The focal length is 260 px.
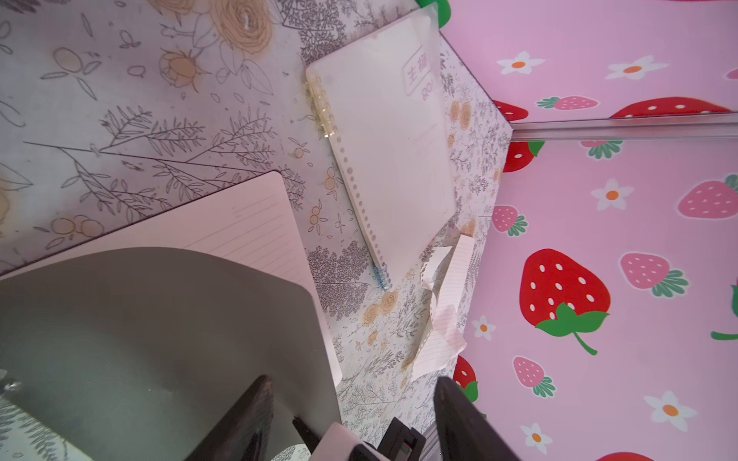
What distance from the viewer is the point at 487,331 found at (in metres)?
0.683

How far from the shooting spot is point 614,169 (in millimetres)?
518

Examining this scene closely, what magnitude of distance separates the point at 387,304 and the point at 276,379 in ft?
0.558

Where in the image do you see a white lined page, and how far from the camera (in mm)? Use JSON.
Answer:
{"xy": [246, 227], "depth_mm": 195}

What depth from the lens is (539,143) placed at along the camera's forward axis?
60.5 cm

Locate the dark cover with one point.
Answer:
[160, 339]

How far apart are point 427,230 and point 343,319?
17.3 centimetres

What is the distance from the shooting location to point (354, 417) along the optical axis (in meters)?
0.368

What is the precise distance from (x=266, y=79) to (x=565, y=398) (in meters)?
0.782

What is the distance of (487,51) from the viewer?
0.376 metres

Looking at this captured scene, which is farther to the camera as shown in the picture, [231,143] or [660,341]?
[660,341]

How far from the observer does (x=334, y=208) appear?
25.1 centimetres

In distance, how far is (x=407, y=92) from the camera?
27.9cm

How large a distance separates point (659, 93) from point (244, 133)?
60.8cm

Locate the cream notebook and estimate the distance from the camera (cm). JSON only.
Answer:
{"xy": [394, 160], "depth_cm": 28.9}

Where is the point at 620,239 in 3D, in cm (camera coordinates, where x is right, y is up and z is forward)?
(52.0, 0.0, 51.2)

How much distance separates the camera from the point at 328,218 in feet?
0.816

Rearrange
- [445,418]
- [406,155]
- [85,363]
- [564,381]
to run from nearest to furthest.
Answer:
1. [445,418]
2. [85,363]
3. [406,155]
4. [564,381]

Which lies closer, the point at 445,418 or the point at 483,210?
the point at 445,418

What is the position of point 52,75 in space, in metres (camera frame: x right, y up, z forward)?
(-0.143, 0.072, 0.120)
